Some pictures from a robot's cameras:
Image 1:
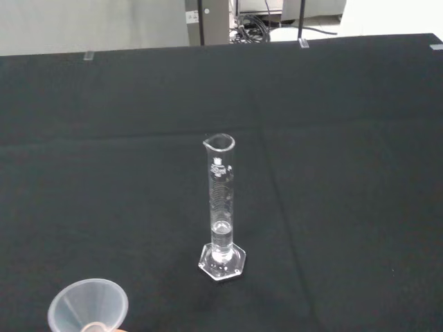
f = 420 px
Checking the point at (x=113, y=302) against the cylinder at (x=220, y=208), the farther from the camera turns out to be the cylinder at (x=220, y=208).
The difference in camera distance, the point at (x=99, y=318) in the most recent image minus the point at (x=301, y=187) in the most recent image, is -27 centimetres.
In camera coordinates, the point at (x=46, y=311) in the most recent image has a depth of 50 centimetres.
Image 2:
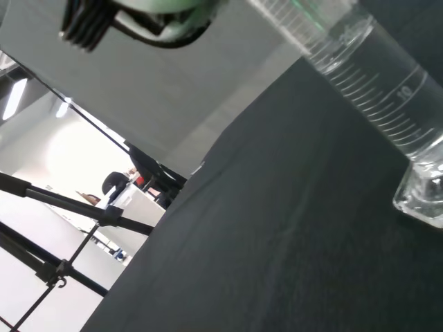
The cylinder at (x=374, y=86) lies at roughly 15 centimetres from the camera.
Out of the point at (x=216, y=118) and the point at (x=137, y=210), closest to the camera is the point at (x=216, y=118).
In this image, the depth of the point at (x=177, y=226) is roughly 59 centimetres.
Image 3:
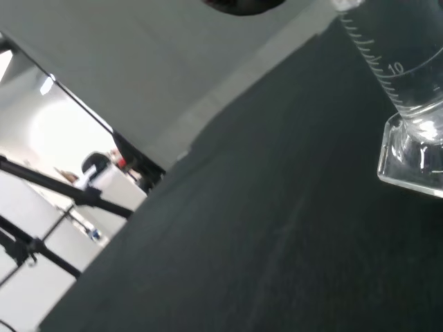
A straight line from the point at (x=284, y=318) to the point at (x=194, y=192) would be 32 centimetres long.
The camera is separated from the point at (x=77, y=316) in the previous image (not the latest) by 214 centimetres.
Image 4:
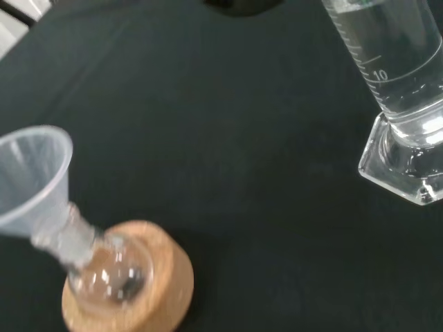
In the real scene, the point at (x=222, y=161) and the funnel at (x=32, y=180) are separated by 15 centimetres, point to point.
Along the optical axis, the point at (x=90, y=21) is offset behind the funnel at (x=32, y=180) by 42 centimetres.
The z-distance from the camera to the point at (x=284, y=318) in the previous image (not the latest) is 18 centimetres.
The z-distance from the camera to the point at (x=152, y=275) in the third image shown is 37 centimetres.
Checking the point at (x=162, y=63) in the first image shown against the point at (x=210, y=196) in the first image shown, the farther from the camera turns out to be the point at (x=162, y=63) in the first image shown.
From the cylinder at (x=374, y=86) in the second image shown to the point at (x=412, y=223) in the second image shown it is 6 centimetres.
